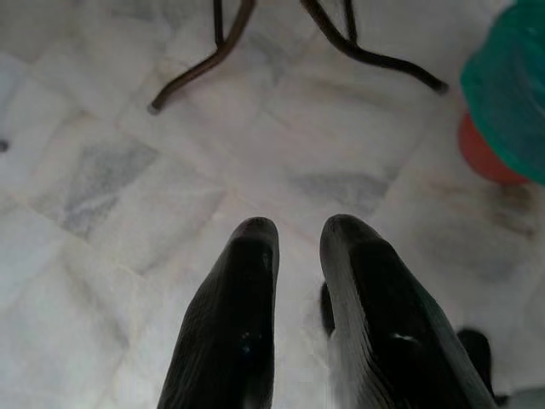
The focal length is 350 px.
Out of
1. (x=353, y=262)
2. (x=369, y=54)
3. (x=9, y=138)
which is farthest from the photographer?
(x=9, y=138)

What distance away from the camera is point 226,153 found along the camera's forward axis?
70.1 centimetres

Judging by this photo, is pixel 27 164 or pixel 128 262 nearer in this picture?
pixel 128 262

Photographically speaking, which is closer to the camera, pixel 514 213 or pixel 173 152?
pixel 514 213

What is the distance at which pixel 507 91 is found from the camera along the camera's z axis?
41.5cm

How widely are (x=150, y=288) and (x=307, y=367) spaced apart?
0.324 metres

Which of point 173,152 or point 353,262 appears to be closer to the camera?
point 353,262

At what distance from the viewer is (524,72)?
0.395 meters

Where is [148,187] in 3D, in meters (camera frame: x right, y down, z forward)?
(-0.261, -0.037, 0.708)

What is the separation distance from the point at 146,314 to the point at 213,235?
192 millimetres

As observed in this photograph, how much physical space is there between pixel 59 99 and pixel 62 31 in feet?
0.582

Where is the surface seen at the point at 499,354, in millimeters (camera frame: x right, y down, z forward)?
(370, 247, 578)

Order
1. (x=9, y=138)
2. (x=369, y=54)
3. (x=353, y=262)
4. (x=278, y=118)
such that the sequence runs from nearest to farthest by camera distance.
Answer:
1. (x=353, y=262)
2. (x=369, y=54)
3. (x=278, y=118)
4. (x=9, y=138)

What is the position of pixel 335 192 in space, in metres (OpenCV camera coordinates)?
(0.112, -0.027, 0.662)

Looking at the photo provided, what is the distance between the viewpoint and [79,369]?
2.116 ft

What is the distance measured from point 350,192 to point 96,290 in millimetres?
525

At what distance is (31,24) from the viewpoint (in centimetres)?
85.8

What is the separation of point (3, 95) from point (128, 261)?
547 millimetres

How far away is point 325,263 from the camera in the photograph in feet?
0.313

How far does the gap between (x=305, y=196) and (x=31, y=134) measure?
2.159 feet

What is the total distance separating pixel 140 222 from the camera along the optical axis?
693mm

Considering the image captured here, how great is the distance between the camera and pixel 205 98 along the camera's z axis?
74.8cm

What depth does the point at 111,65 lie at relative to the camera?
0.821 metres
